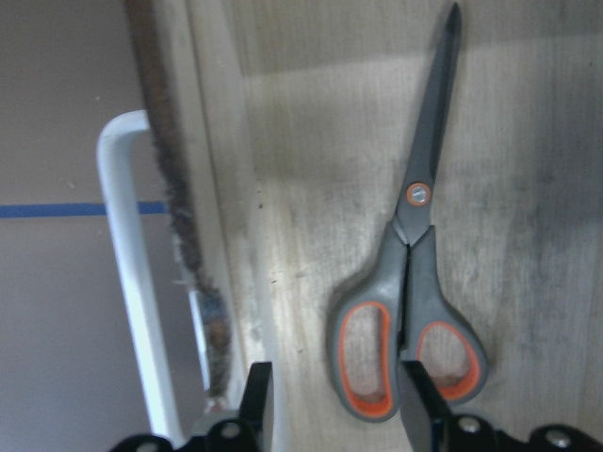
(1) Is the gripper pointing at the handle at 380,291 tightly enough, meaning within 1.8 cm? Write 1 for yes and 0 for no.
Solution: 0
